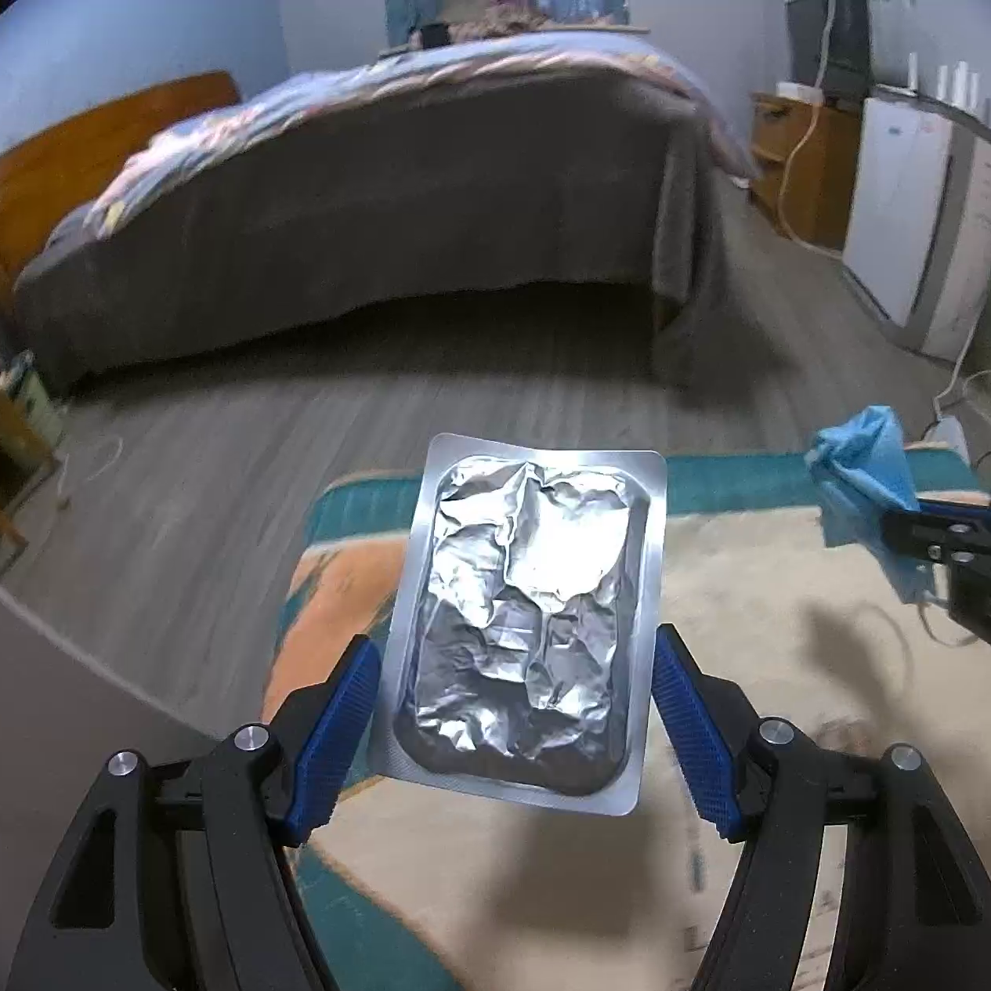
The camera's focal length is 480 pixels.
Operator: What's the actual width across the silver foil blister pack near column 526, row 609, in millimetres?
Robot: Approximately 65 mm.
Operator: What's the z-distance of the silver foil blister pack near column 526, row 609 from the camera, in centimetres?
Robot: The silver foil blister pack near column 526, row 609 sits about 11.4 cm away.
